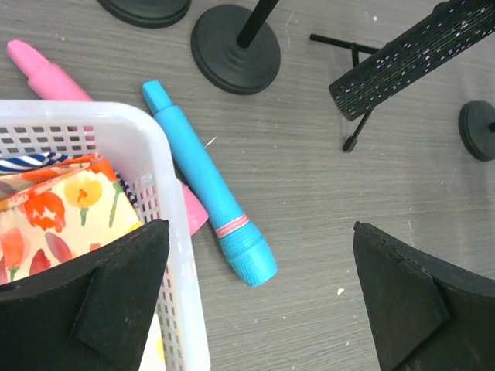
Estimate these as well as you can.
Q: How close are the fingertips to the black microphone at (462, 21), distance-wise?
Options: 436 mm | 221 mm | 112 mm
A: 221 mm
